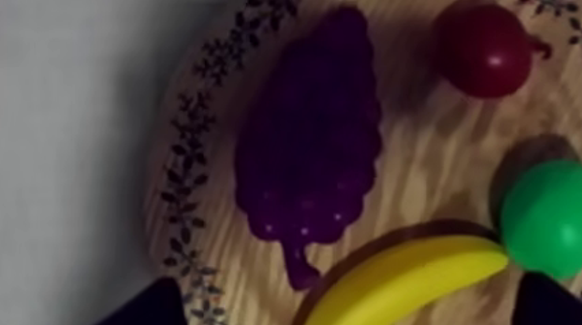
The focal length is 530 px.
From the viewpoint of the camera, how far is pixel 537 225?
0.803 feet

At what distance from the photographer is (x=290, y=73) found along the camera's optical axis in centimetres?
23.1

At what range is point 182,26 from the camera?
0.250 meters

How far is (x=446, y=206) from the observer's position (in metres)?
0.282

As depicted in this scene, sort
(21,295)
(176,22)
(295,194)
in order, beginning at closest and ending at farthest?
(295,194), (176,22), (21,295)

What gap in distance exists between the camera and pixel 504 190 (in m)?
0.283

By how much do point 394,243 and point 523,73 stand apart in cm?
11.5

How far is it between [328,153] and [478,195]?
0.356ft

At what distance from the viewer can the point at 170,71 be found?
25.5cm

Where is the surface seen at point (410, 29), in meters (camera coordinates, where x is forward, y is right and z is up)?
(0.257, 0.059, 0.067)

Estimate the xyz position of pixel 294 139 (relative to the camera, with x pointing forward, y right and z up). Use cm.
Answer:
(22.4, 0.1, 0.9)

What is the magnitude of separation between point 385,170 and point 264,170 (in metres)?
0.077

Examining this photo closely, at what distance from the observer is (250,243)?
0.888 ft

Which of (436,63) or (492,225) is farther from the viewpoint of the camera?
(492,225)

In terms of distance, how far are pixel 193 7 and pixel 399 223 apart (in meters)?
0.155

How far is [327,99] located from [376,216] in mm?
83

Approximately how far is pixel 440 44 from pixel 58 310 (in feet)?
0.829

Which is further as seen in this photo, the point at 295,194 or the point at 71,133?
the point at 71,133

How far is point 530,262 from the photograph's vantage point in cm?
25.4

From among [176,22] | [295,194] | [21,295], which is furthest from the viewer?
[21,295]

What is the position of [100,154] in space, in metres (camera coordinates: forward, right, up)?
(0.261, -0.098, 0.004)

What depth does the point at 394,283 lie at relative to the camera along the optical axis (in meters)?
0.254

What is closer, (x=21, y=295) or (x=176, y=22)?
(x=176, y=22)
